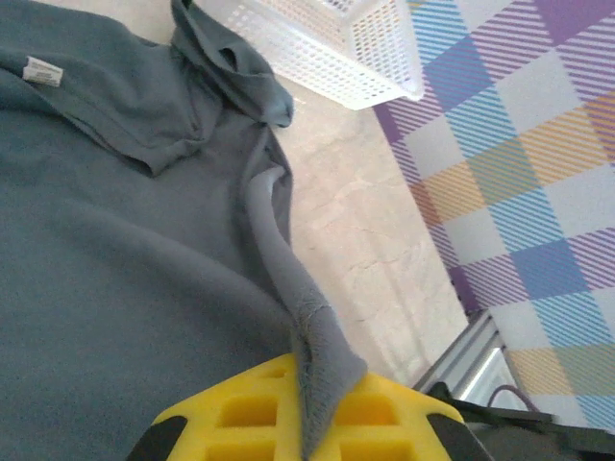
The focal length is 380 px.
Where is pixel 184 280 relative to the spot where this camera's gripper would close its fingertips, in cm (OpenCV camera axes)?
(-10.3, 0.8, 23.6)

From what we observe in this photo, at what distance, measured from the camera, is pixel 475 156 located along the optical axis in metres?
0.623

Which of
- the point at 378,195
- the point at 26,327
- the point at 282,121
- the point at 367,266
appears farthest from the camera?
the point at 378,195

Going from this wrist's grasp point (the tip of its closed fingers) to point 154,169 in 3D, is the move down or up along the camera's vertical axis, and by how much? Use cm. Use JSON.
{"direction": "up", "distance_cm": 9.5}

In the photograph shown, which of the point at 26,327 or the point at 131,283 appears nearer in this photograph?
the point at 26,327

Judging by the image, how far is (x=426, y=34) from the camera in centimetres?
62.3

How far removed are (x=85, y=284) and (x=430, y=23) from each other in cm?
62.7

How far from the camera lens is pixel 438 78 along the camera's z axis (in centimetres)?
62.9

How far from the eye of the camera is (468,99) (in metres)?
0.606

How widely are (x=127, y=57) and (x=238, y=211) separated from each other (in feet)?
0.615

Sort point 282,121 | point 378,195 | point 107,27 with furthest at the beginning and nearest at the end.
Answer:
point 378,195, point 282,121, point 107,27

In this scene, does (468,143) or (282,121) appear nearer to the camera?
(282,121)

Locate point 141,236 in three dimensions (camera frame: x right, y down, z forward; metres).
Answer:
(-0.139, 0.004, 0.325)

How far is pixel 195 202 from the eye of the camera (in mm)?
383

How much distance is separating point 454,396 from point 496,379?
0.130 meters

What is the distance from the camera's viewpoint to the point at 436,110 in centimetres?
64.6

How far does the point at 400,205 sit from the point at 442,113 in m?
0.181

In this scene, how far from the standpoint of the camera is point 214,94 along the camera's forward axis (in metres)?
0.412

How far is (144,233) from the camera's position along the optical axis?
32.9 cm

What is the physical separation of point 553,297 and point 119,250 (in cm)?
63.2

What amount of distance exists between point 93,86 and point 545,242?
64.2 cm

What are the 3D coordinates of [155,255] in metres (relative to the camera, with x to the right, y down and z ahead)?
(-0.126, 0.021, 0.324)

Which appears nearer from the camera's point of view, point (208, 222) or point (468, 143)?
point (208, 222)

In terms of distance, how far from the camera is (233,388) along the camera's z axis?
2.85 inches

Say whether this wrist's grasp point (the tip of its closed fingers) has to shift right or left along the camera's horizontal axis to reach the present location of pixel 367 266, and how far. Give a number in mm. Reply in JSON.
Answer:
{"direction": "right", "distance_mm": 89}

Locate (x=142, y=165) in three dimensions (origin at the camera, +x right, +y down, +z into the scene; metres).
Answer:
(-0.152, -0.063, 0.359)

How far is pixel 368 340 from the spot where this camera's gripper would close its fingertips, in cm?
40.5
